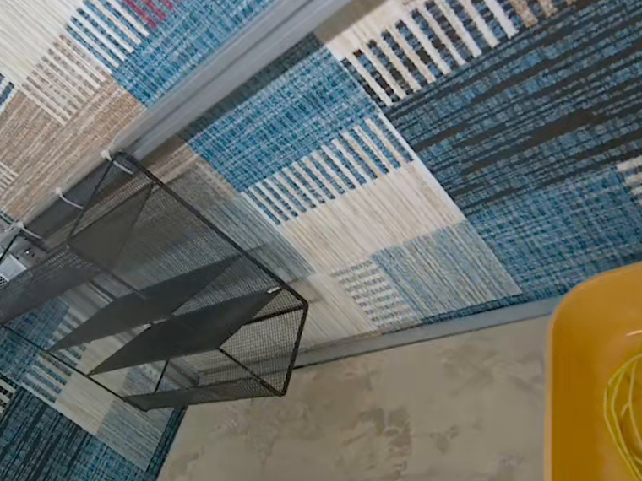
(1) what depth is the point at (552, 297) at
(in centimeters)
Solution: 62.2
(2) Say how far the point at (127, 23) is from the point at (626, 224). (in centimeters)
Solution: 49.4
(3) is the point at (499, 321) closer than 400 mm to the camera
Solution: no
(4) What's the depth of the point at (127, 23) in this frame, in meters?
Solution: 0.524
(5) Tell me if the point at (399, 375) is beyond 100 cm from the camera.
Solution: no
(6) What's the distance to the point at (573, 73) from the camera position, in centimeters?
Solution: 46.0
